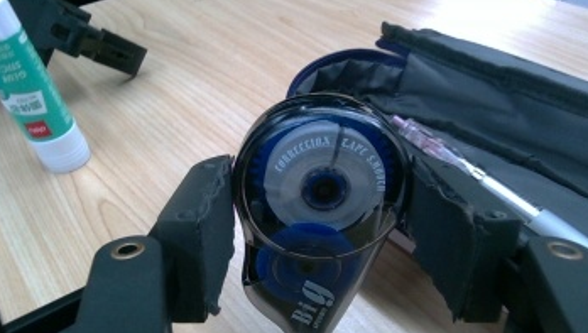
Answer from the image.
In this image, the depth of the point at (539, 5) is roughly 14.8in.
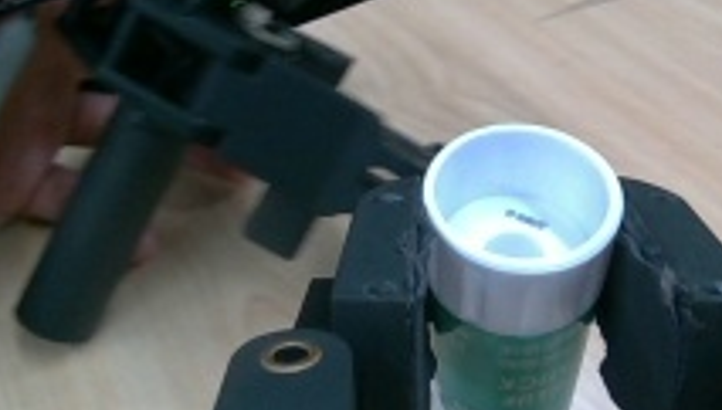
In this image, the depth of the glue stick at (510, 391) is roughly 3.9in.
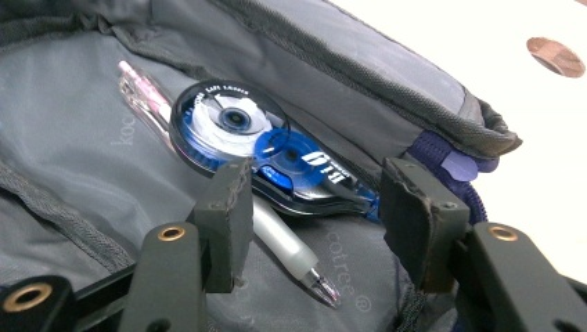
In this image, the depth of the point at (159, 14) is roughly 6.4in.
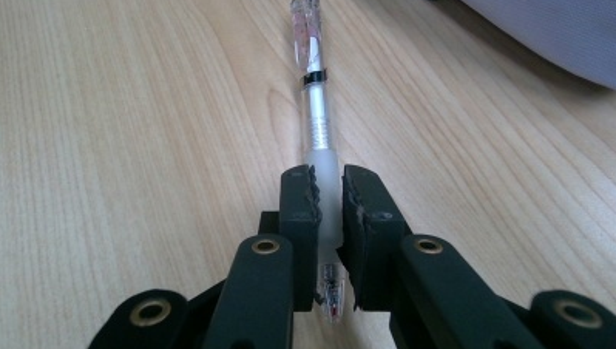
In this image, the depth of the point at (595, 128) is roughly 5.5in.
